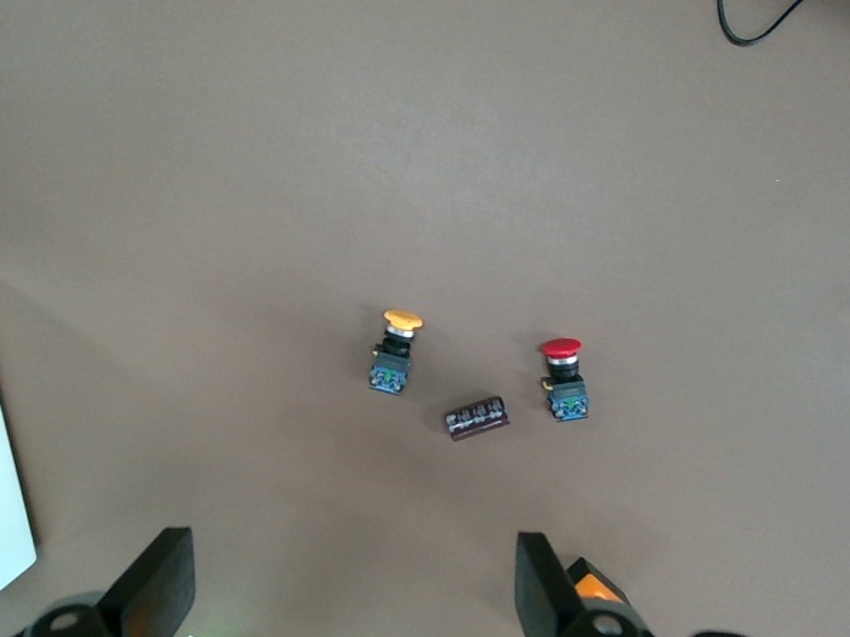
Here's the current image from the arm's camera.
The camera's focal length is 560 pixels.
### Viewed from the camera, which direction does the yellow cap at (400, 320) move if it trades places with the red-capped button at (559, 349): right or left?
A) right
B) left
A)

### If a laser dot intended for the yellow cap at (400, 320) fell on the red-capped button at (559, 349), would the dot be off to the left or right of where it should be?
A) right
B) left
A)

